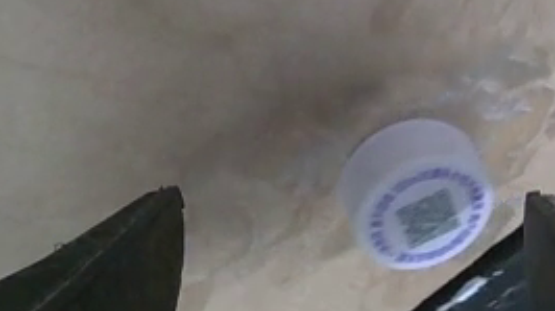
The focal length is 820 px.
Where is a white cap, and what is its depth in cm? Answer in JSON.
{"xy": [416, 193], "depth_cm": 15.8}
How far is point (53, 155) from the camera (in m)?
0.145
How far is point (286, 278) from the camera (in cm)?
17.6
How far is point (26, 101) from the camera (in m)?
0.138
